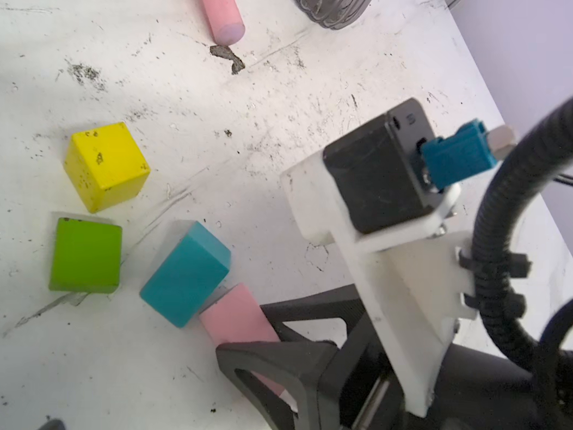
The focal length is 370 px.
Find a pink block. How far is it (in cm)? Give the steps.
Location: (232, 321)
Edges: (212, 340), (261, 311)
Span in pixels = √((261 - 212)² + (340 - 311)²) = 57 px
Real span ≈ 3.2 cm
Depth = focal length × real span / span in pixels = 370 × 3.2 / 57 = 20.8 cm
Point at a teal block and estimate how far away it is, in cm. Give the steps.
Location: (192, 271)
Edges: (166, 257), (211, 293)
Span in pixels = √((211 - 166)² + (293 - 257)²) = 58 px
Real span ≈ 3.0 cm
Depth = focal length × real span / span in pixels = 370 × 3.0 / 58 = 19.1 cm
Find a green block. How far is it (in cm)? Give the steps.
Location: (87, 250)
Edges: (83, 291), (92, 222)
Span in pixels = √((92 - 83)² + (291 - 222)²) = 70 px
Real span ≈ 3.2 cm
Depth = focal length × real span / span in pixels = 370 × 3.2 / 70 = 16.9 cm
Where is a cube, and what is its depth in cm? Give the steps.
Location: (105, 166)
Edges: (72, 182), (138, 146)
Span in pixels = √((138 - 72)² + (182 - 146)²) = 75 px
Real span ≈ 3.8 cm
Depth = focal length × real span / span in pixels = 370 × 3.8 / 75 = 18.7 cm
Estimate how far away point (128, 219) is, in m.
0.210
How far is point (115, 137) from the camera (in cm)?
18.9
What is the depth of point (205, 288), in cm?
19.9
